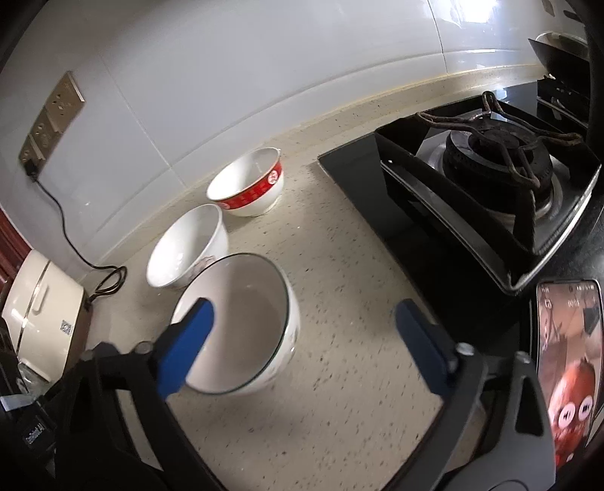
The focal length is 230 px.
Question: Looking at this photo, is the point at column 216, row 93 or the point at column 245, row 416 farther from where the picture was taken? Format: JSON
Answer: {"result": "point at column 216, row 93"}

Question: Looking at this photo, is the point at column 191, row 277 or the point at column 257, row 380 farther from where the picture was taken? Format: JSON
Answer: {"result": "point at column 191, row 277"}

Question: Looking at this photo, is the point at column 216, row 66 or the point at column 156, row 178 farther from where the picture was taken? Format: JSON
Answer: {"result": "point at column 156, row 178"}

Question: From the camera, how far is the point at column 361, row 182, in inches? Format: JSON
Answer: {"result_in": 10.0}

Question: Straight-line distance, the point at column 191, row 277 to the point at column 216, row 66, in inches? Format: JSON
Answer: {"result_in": 11.1}

